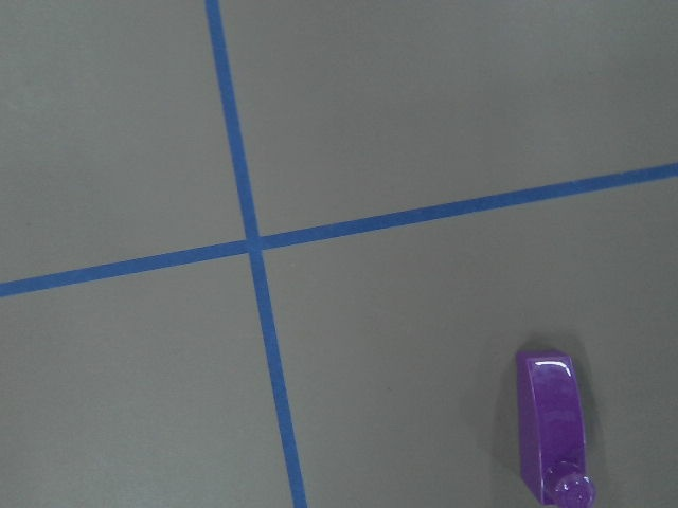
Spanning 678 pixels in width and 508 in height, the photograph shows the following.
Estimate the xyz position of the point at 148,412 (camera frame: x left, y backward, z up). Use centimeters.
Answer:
(14.1, -36.5, -11.5)

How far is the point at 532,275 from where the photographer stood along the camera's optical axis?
0.361 meters

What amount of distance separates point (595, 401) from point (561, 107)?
0.217 metres

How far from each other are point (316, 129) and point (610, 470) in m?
0.333

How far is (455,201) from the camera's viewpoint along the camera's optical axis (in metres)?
0.359

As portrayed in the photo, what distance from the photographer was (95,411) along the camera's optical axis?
365 mm

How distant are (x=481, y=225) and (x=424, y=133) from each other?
0.259 feet

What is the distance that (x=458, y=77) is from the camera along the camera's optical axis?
35.6 centimetres

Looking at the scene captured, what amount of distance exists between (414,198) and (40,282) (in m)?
0.282

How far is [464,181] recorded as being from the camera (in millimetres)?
358

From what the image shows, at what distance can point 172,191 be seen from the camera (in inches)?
14.16

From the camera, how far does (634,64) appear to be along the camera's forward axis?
0.355 metres

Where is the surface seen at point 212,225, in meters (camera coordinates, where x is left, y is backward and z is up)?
(0.093, -0.360, 0.023)

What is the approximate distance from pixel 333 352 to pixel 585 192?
0.716 feet

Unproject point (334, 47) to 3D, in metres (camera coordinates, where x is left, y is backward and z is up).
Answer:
(0.004, -0.355, 0.152)

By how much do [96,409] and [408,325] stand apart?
0.784 ft

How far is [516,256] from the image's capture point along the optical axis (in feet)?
1.181

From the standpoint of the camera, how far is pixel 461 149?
0.357 meters
